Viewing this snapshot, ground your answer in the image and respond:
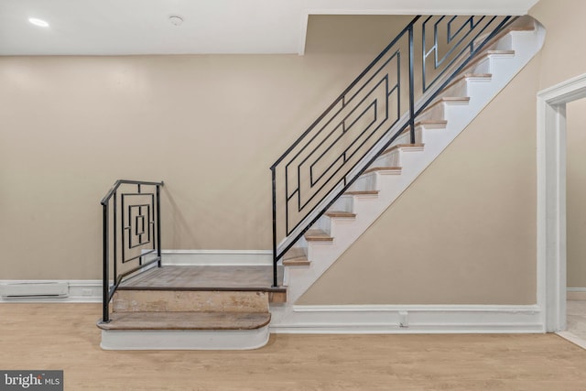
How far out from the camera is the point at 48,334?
2.42 metres

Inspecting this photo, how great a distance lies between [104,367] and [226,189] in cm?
191

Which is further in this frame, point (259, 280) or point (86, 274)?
point (86, 274)

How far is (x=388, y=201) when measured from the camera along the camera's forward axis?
8.10 ft

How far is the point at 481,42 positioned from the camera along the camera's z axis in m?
2.91

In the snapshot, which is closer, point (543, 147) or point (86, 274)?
point (543, 147)

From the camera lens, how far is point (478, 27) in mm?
3240

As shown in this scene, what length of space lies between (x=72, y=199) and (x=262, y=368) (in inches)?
116

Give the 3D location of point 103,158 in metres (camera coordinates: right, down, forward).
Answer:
(-2.20, -0.42, 3.34)

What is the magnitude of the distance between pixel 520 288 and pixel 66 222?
15.4 feet

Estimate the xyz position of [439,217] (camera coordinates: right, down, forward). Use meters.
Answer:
(1.27, 0.19, 2.49)

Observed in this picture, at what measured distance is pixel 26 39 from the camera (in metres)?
3.01

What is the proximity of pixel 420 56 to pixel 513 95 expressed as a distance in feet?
3.71

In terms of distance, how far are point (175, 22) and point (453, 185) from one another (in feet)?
9.63

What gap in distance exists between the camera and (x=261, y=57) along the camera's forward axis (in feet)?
10.8

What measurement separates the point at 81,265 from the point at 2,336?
3.27 ft

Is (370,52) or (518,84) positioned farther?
(370,52)

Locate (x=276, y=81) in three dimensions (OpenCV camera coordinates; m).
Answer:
(-0.18, -1.31, 3.29)

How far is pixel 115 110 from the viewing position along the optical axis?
10.9ft

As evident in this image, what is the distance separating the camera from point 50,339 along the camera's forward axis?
2338 millimetres

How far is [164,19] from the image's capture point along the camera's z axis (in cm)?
268
